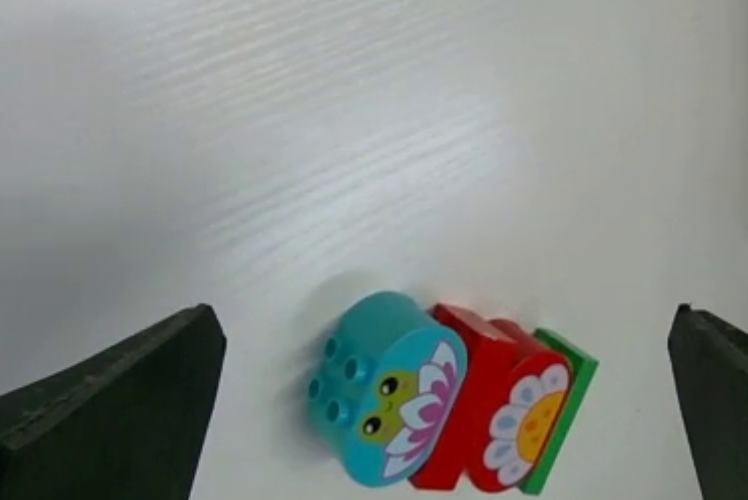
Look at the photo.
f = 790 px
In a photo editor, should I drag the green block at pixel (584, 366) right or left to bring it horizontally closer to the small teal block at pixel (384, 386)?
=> left
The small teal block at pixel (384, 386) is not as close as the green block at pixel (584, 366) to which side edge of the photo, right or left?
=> right
